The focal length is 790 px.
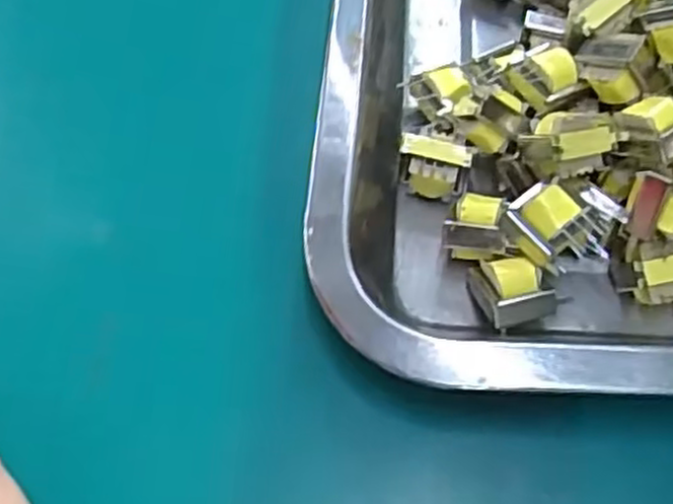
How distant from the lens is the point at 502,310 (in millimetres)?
196

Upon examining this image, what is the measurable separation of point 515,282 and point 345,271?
44 millimetres

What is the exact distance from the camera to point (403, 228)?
0.748 ft

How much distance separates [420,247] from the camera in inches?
8.80

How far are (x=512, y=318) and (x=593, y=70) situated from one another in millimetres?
77

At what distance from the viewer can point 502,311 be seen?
19.6 centimetres

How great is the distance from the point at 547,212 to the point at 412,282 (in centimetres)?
4.5

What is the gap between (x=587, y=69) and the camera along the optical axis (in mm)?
219

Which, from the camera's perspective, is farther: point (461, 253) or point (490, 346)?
point (461, 253)

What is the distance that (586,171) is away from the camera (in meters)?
0.21

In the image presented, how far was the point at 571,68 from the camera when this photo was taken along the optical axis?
22.0 cm

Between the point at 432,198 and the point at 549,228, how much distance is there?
47 millimetres

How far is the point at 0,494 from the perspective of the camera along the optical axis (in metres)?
0.16

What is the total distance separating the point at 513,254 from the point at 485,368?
3.4 centimetres

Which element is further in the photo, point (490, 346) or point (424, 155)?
point (424, 155)

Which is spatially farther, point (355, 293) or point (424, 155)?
point (424, 155)

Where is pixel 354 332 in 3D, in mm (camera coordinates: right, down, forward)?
(4, 20, 194)

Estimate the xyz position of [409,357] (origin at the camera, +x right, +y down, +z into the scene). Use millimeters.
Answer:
(18, 25, 189)

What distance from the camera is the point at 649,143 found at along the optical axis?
19.8 cm

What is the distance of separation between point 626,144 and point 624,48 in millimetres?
29

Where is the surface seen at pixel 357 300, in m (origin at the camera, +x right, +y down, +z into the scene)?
(0.005, 0.012, 0.194)
